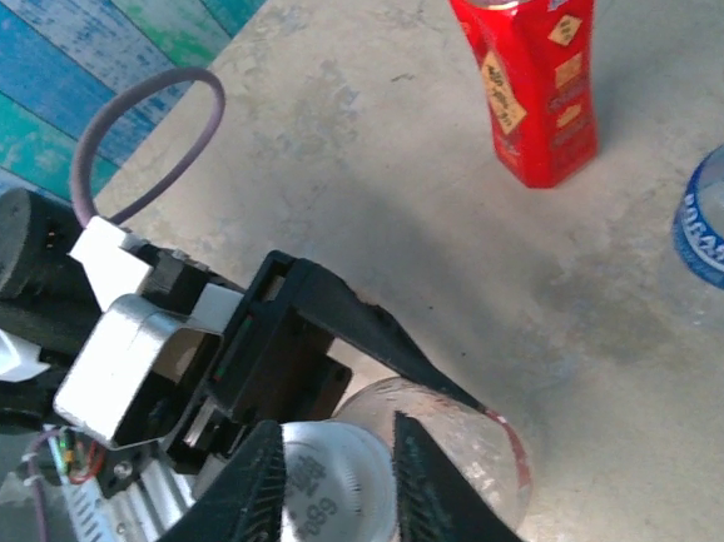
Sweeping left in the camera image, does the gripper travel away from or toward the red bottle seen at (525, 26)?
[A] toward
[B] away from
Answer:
[B] away from
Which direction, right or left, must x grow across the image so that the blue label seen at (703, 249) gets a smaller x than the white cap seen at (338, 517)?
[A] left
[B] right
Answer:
[A] left
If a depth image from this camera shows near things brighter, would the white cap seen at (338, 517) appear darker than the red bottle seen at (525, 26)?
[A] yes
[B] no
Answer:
[B] no
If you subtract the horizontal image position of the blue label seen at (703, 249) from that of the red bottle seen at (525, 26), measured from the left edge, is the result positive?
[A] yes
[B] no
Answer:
[B] no
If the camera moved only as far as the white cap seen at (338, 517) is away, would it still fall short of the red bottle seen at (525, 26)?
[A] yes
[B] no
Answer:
[A] yes
